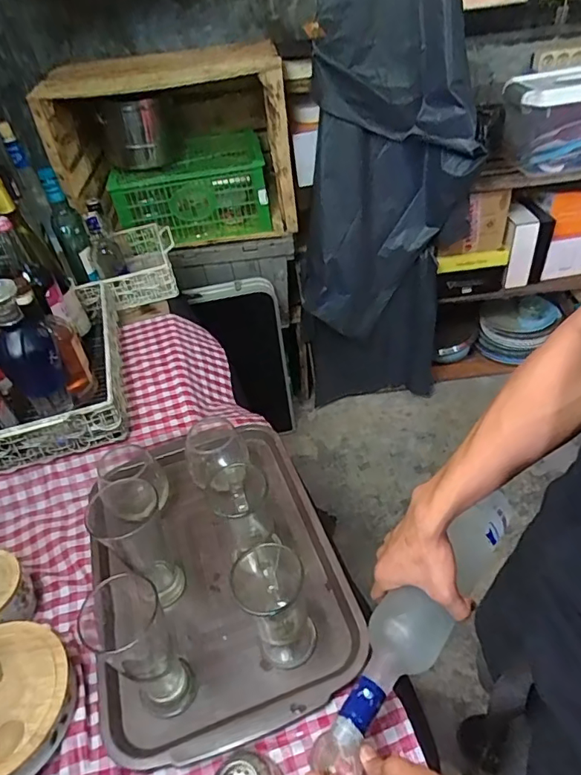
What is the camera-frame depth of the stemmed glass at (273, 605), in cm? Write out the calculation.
Opposite edges: (249, 549), (306, 662)
True span across the view ≈ 13.9 cm
Span in the image = √((306 - 249)² + (662 - 549)²) = 127 px
Focal length ≈ 500 px
Depth = focal length × true span / span in the image = 500 × 13.9 / 127 = 54.7 cm
